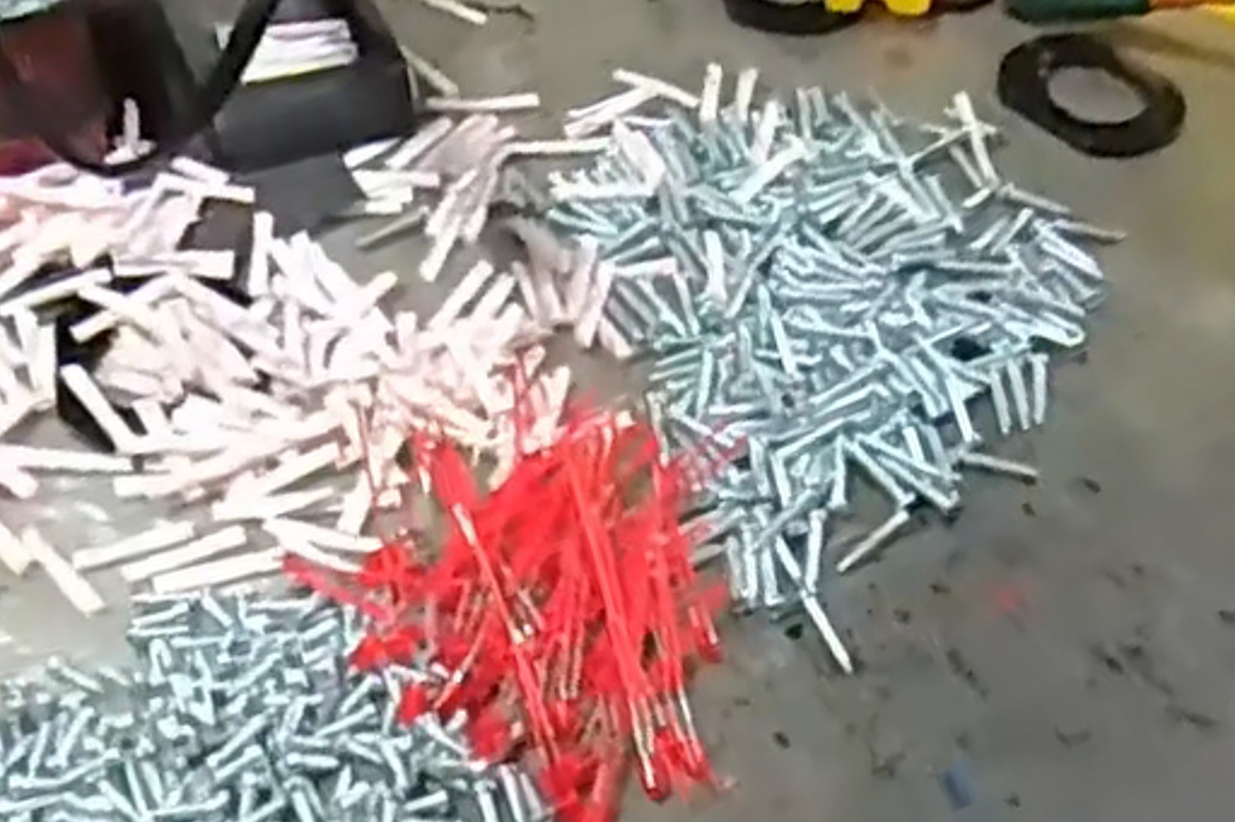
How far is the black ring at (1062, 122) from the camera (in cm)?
48.8
